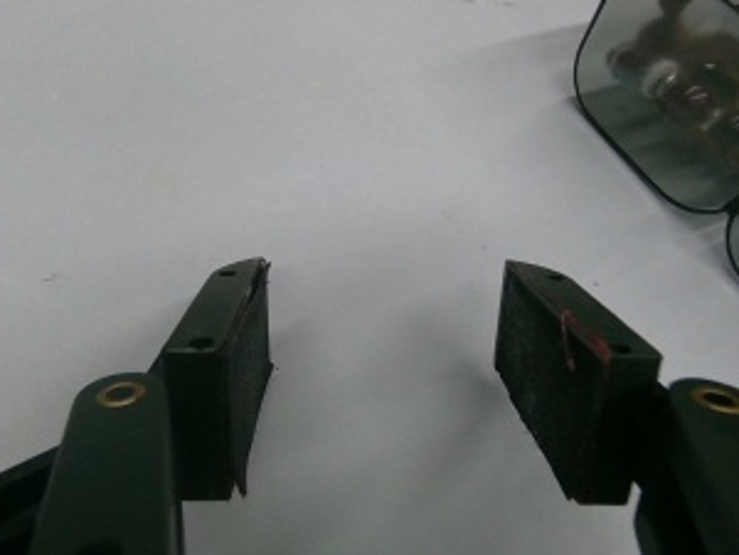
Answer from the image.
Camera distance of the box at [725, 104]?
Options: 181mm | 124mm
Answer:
124mm
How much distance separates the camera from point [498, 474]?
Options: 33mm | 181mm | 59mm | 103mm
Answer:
103mm
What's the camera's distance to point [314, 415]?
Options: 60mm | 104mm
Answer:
104mm
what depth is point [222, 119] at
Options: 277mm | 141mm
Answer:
141mm
